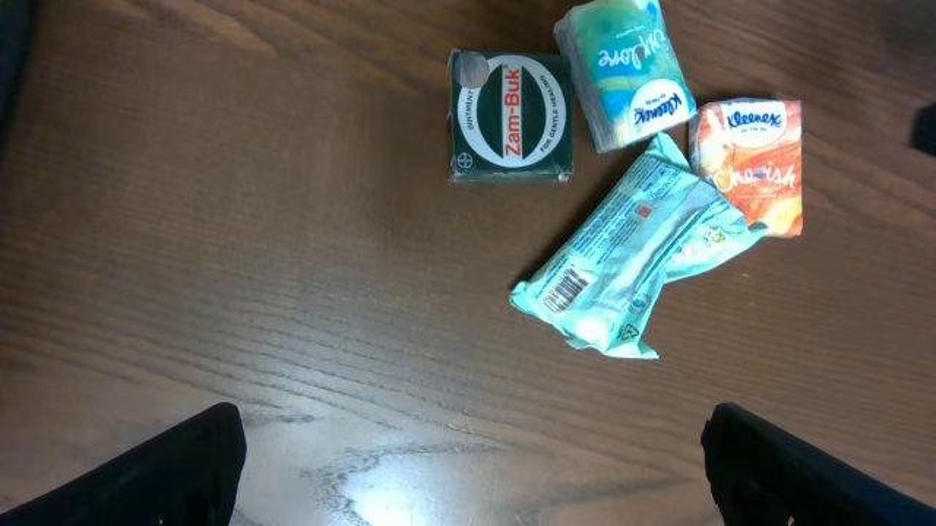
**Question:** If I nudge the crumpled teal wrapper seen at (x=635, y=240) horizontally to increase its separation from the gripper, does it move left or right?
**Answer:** Right.

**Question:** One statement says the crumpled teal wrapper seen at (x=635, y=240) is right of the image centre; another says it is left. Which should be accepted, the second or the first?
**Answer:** The first.

